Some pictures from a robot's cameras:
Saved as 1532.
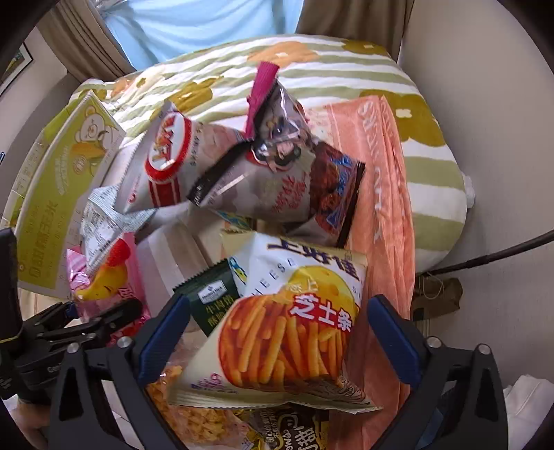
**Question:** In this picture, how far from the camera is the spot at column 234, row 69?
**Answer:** Around 553 mm.

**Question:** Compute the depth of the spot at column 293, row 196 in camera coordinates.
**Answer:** Around 117 mm.

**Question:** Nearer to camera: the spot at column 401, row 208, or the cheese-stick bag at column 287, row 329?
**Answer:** The cheese-stick bag at column 287, row 329.

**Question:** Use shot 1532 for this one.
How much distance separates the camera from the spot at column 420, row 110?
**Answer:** Around 380 mm.

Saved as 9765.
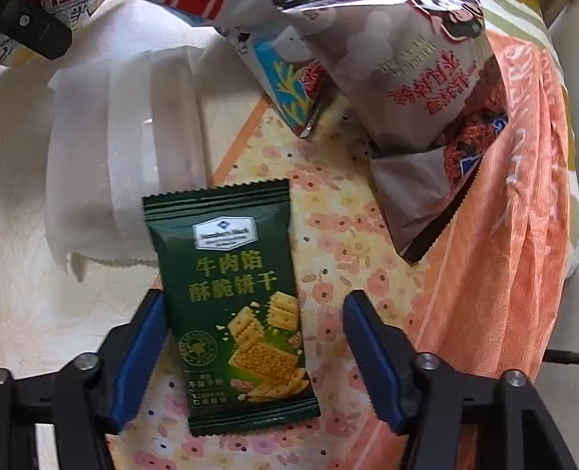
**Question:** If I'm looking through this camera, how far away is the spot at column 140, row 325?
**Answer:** Around 82 mm.

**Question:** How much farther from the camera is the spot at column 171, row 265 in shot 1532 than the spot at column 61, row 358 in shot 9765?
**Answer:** 30 mm.

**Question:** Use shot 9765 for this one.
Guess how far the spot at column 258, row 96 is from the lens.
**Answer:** Around 145 mm.

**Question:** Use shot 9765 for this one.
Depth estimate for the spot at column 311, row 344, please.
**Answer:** Around 118 mm.

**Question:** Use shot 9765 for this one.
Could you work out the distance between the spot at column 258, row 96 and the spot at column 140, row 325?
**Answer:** Around 115 mm.

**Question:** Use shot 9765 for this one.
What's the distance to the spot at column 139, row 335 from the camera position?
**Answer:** Around 79 mm.

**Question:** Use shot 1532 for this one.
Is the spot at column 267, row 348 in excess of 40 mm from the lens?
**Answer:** Yes.

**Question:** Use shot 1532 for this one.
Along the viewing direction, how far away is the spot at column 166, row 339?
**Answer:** Around 78 mm.

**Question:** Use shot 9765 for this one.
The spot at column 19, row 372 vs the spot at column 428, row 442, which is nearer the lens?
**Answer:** The spot at column 428, row 442.

